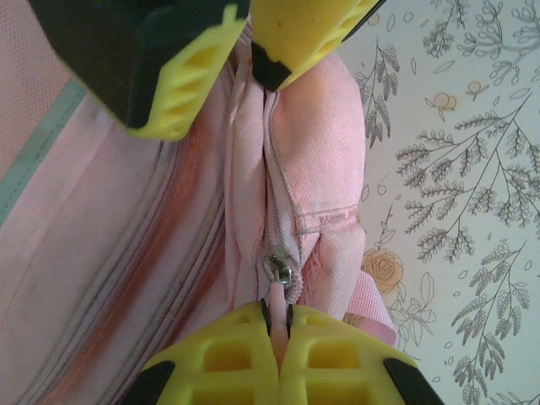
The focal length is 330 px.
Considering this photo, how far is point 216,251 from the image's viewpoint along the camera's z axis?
0.14 metres

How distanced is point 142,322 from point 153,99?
0.12 m

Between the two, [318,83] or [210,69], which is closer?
[210,69]

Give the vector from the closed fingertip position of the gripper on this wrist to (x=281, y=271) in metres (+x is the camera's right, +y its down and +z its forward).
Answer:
(0.001, -0.013, 0.007)

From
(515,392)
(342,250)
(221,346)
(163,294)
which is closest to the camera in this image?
(221,346)

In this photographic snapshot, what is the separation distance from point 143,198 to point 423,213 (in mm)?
173

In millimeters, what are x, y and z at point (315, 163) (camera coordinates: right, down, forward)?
(16, -15, 121)

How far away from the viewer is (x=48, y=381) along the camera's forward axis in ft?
0.51

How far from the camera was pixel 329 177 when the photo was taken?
0.12 m

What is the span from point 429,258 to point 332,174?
133 millimetres

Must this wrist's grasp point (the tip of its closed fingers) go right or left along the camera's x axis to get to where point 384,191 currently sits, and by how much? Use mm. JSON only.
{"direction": "right", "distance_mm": 74}

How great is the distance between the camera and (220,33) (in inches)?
2.49

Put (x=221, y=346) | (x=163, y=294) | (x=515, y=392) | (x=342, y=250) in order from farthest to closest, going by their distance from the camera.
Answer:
1. (x=515, y=392)
2. (x=163, y=294)
3. (x=342, y=250)
4. (x=221, y=346)

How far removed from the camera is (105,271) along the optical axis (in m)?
0.15

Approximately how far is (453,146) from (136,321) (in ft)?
0.69

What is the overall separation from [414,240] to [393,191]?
3.6 centimetres

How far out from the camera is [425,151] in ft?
0.71

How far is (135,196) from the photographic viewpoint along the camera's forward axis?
0.15 meters

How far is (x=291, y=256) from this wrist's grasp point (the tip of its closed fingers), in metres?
0.02

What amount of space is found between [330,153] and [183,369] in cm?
8.8

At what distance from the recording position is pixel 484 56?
0.21 metres

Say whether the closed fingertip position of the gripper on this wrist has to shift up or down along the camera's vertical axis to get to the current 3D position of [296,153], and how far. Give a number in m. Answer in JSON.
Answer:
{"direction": "up", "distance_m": 0.052}

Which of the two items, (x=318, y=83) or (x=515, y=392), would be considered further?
(x=515, y=392)

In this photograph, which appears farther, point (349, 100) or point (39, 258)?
point (39, 258)

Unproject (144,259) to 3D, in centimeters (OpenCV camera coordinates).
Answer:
(-5.9, 2.6, 15.1)

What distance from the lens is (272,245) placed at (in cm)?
11.3

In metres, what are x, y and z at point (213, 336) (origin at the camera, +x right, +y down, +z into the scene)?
(-0.013, 0.030, 0.073)
